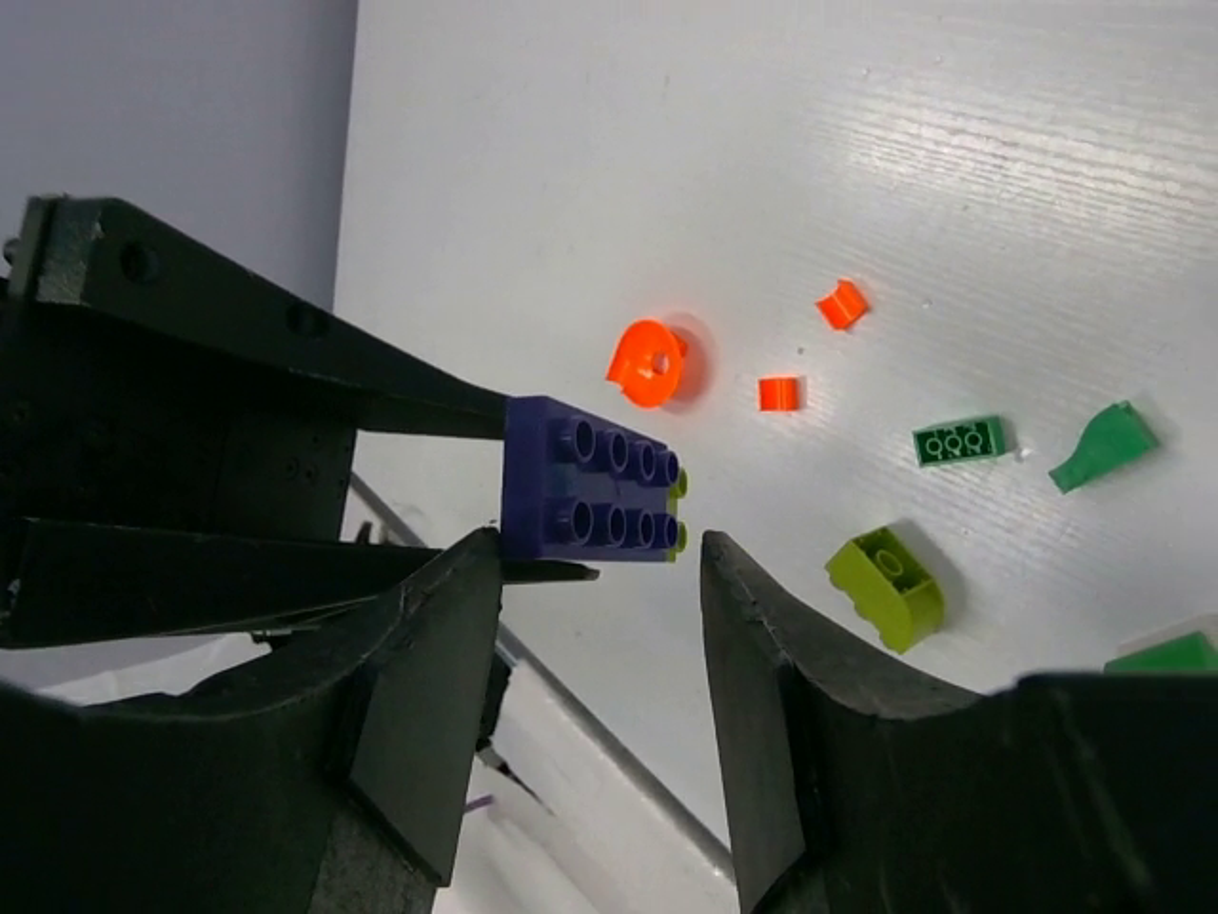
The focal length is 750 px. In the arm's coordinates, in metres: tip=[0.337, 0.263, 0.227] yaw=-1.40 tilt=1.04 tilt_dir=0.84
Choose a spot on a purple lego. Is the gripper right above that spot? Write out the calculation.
Purple lego: pixel (585, 480)
Going straight down, the gripper lands at: (996, 453)
Gap right in the picture ≈ -0.005 m
Gap up in the picture ≈ 0.013 m (measured in the arm's xy plane; from this camera angle, the point appears below the landing spot)
Picture right, in the arm's axes = (cos(yaw), sin(yaw)) = (cos(-1.40), sin(-1.40)) = (0.170, -0.985)
Picture up, in the arm's axes = (-sin(yaw), cos(yaw)) = (0.985, 0.170)
Move = gap right × picture right + gap up × picture up = -0.005 × (0.170, -0.985) + 0.013 × (0.985, 0.170) = (0.012, 0.007) m
Goal = tip + move = (0.337, 0.263) + (0.012, 0.007) = (0.349, 0.270) m
Distance to move = √(0.012² + 0.007²) = 0.014 m
Lined up (within 0.02 m)? 0.014 < 0.02, so yes
